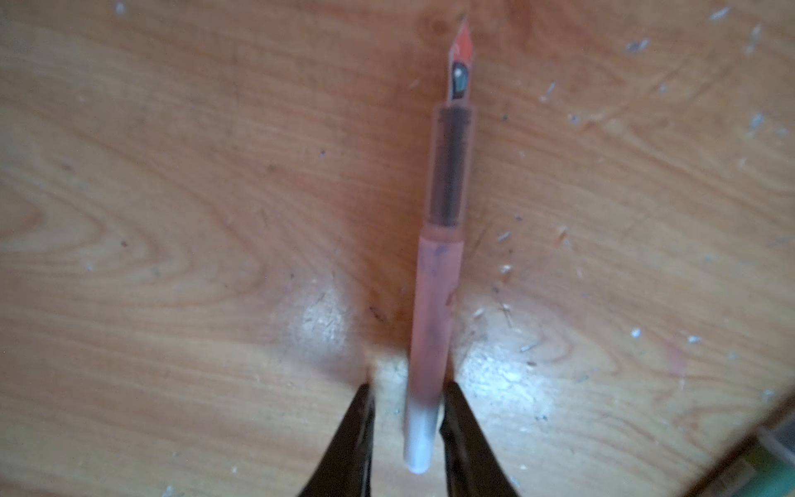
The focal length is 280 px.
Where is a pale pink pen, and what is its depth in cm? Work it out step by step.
Location: (423, 402)
Opposite edges: (421, 473), (460, 27)
Span in the image = √((460 − 421)² + (473 − 27)²) = 448 px
Physical span ≈ 13.2 cm
Distance = focal length × physical span ÷ span in the image = 280 × 13.2 ÷ 448 = 8.2 cm
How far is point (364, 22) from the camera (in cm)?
6.7
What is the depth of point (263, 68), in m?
0.07
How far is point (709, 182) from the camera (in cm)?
7.5
